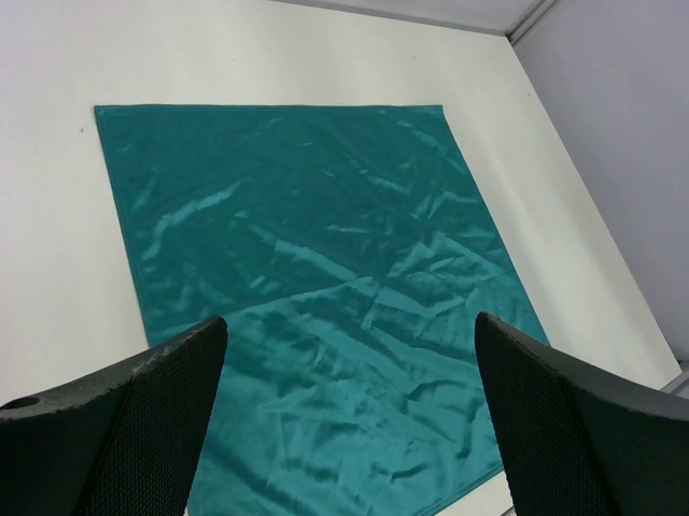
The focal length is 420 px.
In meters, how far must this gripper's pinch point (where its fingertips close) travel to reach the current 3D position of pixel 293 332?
0.277

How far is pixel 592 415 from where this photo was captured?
0.245 ft

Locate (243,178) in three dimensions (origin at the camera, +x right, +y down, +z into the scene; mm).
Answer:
(-115, -87, 455)

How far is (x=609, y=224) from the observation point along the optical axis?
817 millimetres

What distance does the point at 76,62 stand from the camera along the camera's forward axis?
1.363 feet

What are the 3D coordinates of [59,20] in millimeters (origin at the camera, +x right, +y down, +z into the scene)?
(-295, -243, 423)

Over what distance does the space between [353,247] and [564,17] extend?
2.296ft

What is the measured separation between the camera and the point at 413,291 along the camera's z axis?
505 millimetres

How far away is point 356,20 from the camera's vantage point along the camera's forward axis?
0.642 metres

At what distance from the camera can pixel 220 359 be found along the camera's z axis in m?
0.142

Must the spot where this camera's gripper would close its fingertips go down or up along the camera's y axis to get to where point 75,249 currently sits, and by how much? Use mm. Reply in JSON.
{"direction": "up", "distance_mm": 27}

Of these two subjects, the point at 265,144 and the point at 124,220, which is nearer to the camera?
the point at 124,220

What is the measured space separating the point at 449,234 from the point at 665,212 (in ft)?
1.518

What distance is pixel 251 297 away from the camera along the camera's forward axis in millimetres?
410

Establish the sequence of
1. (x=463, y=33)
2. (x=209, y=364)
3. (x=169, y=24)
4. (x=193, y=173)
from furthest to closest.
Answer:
(x=463, y=33) → (x=169, y=24) → (x=193, y=173) → (x=209, y=364)

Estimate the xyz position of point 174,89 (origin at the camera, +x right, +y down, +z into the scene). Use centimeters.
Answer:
(-19.1, -18.5, 45.5)

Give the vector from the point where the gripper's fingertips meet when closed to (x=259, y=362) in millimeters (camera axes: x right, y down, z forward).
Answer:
(-82, 76, 240)

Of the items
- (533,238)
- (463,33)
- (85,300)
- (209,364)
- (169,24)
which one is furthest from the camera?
(463,33)

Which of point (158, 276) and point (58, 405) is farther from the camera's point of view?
point (158, 276)

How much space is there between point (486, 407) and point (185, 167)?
42.7 centimetres

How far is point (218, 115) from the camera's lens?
46.8cm

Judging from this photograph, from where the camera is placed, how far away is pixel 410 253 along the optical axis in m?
0.524

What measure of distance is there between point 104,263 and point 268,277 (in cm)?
14.5

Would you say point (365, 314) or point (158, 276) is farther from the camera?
point (365, 314)

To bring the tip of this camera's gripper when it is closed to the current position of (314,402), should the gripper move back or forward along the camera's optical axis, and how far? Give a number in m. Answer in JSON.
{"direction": "forward", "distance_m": 0.251}

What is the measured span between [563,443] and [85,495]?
0.090m
